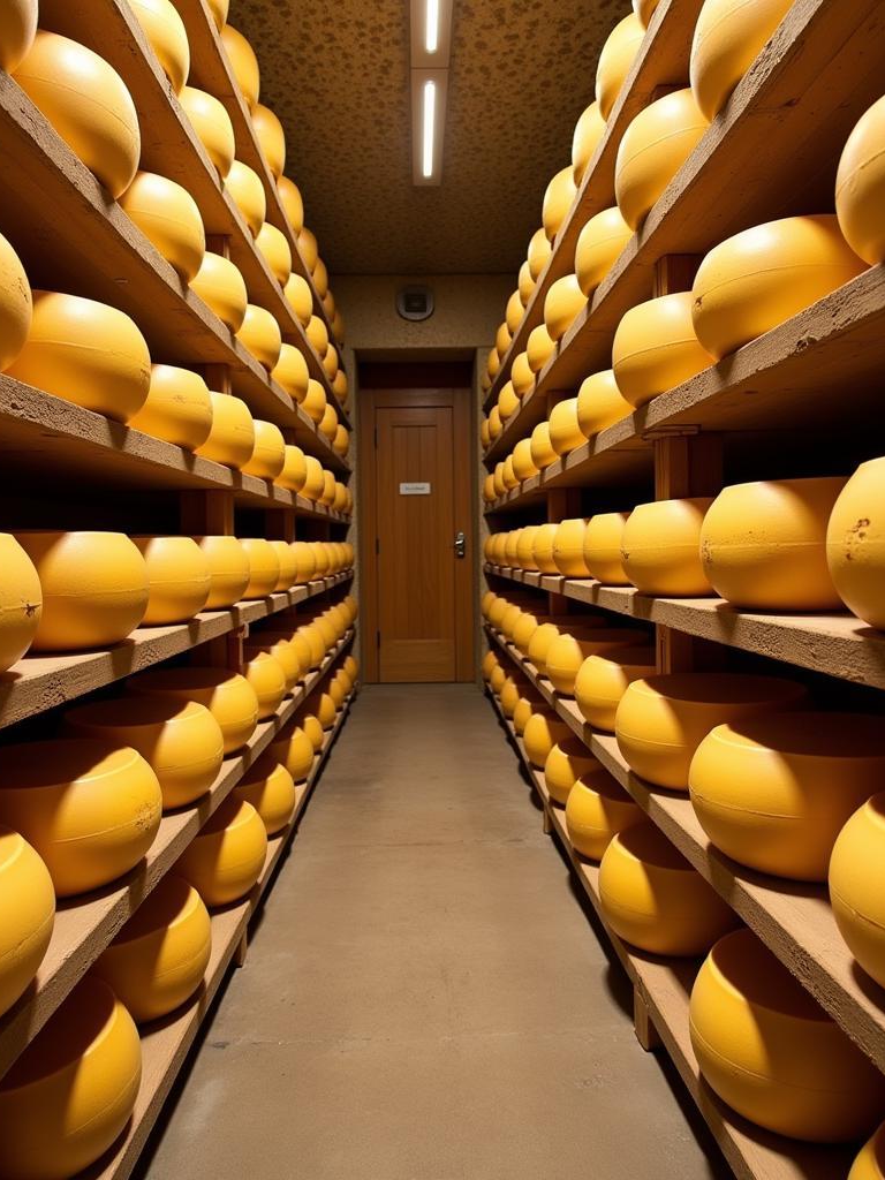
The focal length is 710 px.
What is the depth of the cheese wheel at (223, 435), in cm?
194.4
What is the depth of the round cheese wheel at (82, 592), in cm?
112.4
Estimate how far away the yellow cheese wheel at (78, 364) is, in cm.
114.2
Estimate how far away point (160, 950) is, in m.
1.39
